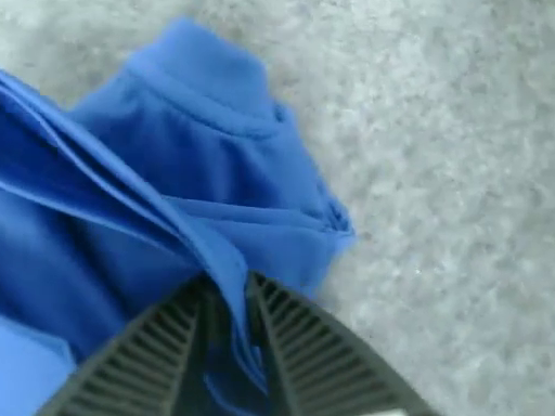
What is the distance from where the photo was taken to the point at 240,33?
186mm

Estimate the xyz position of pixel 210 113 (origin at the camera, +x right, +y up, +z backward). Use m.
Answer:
(-0.020, 0.029, -0.148)

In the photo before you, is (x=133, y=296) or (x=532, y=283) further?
(x=532, y=283)

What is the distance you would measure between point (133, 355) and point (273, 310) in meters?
0.035

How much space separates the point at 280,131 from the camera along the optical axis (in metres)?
0.154

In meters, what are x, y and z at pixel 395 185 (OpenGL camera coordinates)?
(0.044, 0.008, -0.183)

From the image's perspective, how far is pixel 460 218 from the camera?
182 mm

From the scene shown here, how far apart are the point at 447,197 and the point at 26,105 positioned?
0.464 feet

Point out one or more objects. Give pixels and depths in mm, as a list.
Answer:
- blue shirt (189,146): 150 mm

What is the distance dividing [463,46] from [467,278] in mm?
88

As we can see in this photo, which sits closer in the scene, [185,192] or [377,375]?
[377,375]

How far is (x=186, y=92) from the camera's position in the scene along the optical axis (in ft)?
0.484

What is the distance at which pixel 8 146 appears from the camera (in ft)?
0.429

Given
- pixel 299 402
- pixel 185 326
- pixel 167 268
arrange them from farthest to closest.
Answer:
pixel 167 268, pixel 185 326, pixel 299 402

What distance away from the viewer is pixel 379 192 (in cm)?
18.2

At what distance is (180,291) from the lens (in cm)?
11.8

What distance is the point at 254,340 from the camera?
12.6 cm

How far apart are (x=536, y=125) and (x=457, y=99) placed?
0.031 meters
